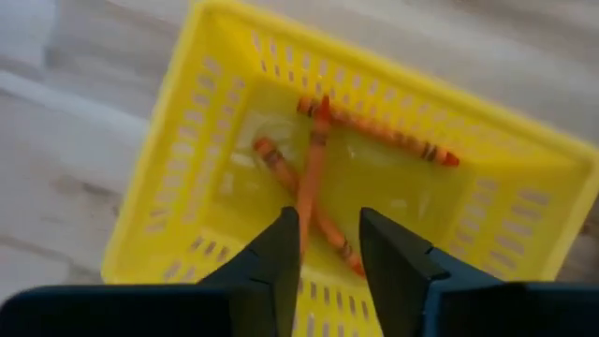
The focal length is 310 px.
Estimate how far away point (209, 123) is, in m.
0.135
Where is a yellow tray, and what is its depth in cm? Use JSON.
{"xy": [168, 225], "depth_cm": 13.6}
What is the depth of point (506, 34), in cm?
15.4
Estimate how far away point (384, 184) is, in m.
0.161
